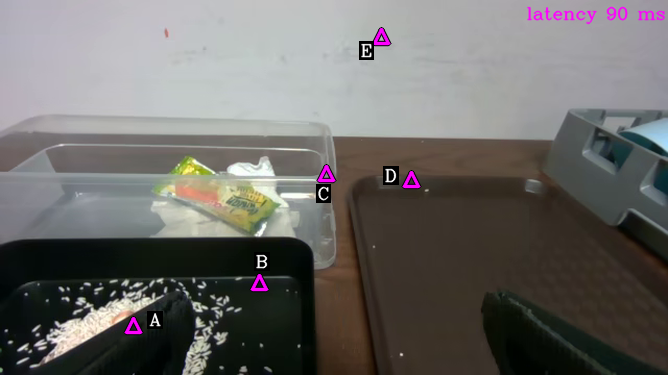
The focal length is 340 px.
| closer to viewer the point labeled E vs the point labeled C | The point labeled C |
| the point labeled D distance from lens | 0.479 meters |
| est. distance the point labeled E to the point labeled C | 0.354 meters |
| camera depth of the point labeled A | 0.072 meters |
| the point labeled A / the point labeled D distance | 0.436 meters |
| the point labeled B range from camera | 0.315 meters |
